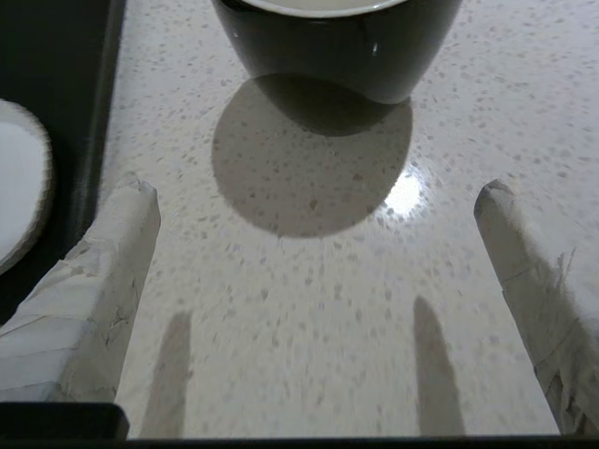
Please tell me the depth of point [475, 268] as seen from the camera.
17.9cm
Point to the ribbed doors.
not visible
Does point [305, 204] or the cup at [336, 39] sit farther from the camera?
point [305, 204]
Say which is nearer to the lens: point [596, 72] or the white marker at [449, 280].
not in view
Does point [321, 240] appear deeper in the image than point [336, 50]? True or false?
true
